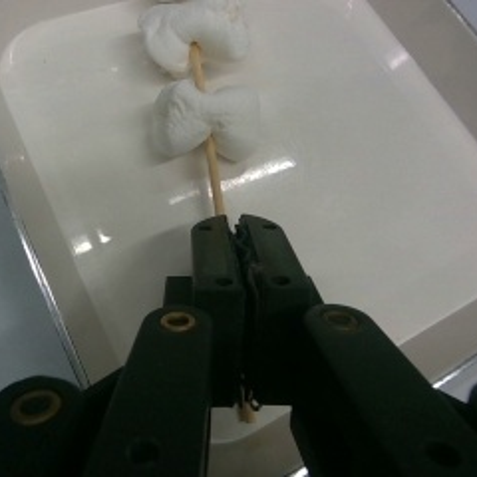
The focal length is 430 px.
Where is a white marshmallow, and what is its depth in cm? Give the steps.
Pixel: (197, 114)
Endpoints: (153, 116), (258, 123)
Span in the image = √((258 − 153)² + (123 − 116)²) = 105 px
Physical span ≈ 3.0 cm
Distance = focal length × physical span ÷ span in the image = 430 × 3.0 ÷ 105 = 12.3 cm
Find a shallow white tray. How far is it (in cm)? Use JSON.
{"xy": [416, 173], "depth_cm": 13.5}
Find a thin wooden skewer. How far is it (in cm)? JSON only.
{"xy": [193, 46], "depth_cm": 13.4}
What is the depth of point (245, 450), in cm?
10.0
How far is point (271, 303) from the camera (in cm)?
7.1
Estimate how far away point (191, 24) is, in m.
0.128
